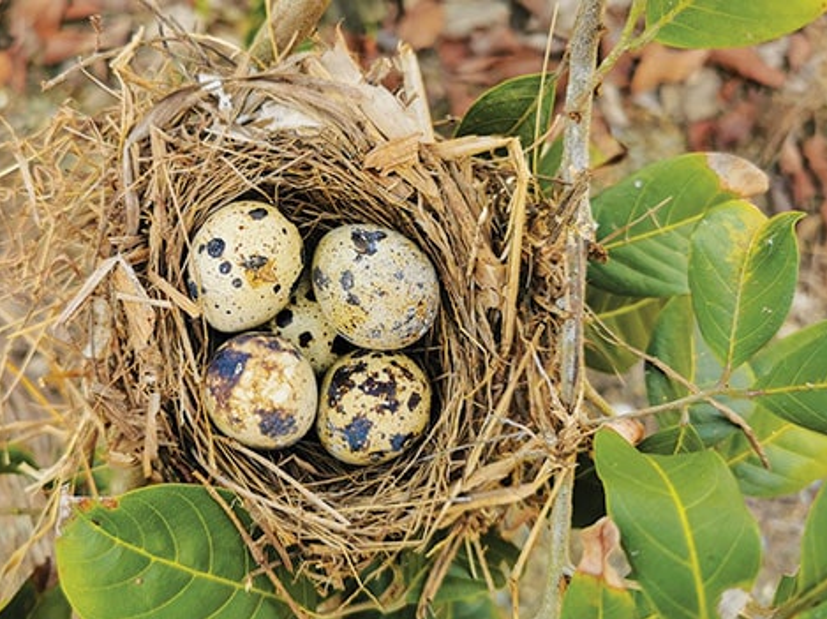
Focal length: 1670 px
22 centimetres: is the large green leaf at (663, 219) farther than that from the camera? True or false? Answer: true
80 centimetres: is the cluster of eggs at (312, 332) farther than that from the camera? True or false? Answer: false
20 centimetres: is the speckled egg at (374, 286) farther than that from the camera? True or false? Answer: true
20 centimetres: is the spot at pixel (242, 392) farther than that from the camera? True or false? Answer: true
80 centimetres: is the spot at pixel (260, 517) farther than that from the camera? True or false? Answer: false
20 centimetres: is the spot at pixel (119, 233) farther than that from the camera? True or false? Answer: true
